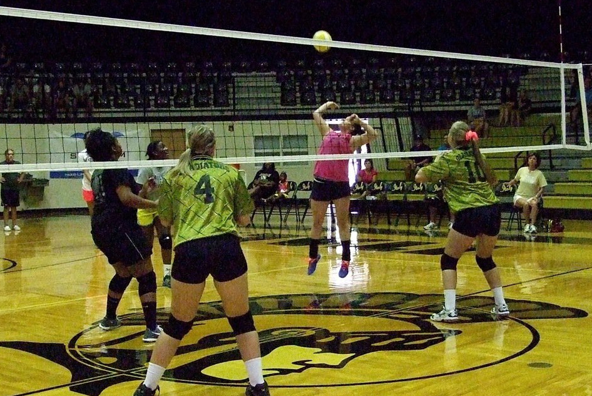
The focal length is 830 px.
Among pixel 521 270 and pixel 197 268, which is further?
pixel 521 270

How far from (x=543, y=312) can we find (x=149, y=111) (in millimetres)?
13753

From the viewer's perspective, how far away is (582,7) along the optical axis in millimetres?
20973

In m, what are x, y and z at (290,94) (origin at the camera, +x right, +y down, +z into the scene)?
(-0.15, -2.58, 20.84)

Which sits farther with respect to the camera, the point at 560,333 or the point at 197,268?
the point at 560,333

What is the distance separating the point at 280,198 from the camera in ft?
59.5

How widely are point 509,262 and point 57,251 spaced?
24.8 ft

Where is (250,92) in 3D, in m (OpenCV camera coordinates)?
(-1.16, -2.68, 21.21)

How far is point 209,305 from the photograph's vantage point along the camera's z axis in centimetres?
835

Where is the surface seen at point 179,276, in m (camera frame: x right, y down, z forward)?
(-0.67, 0.45, 4.80)

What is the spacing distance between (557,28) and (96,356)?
703 inches

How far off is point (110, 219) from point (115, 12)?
17931 mm

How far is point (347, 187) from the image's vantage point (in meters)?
8.79

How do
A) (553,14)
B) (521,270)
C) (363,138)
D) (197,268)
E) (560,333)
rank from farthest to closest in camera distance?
(553,14) > (521,270) > (363,138) > (560,333) > (197,268)

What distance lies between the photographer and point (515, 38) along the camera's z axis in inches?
862

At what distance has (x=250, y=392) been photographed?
5.01 metres

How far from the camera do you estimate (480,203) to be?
7.08 metres

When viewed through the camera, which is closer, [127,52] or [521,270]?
[521,270]

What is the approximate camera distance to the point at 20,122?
704 inches

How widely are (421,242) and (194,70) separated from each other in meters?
10.9

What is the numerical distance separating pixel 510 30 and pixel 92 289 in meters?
15.5

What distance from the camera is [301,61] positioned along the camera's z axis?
2302 cm

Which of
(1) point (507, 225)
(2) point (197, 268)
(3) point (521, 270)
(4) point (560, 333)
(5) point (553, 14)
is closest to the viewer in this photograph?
(2) point (197, 268)
